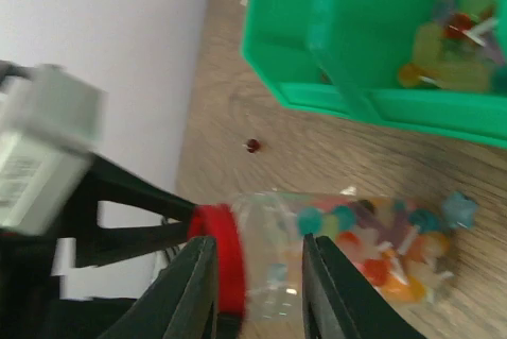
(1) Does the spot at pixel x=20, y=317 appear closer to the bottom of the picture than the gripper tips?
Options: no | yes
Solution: yes
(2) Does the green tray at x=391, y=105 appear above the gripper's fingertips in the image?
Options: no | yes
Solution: yes
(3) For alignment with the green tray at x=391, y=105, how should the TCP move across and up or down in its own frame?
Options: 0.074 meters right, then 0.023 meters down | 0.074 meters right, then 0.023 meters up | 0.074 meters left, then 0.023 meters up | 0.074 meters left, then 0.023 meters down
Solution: 0.074 meters right, then 0.023 meters down
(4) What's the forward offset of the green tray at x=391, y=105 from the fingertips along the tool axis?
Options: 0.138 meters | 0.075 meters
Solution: 0.138 meters
